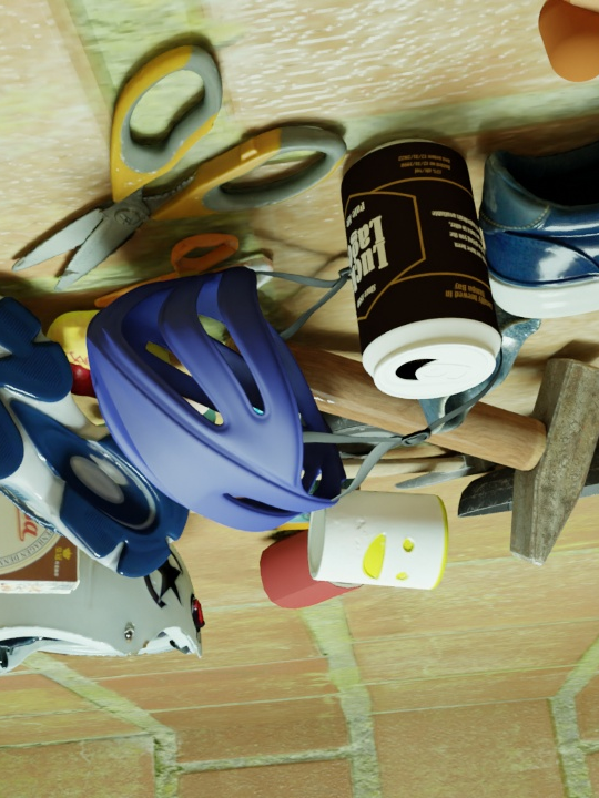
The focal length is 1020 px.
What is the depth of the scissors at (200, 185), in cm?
57.4
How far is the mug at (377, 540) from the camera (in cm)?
88.4
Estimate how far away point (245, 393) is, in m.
0.535
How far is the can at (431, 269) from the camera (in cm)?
54.6
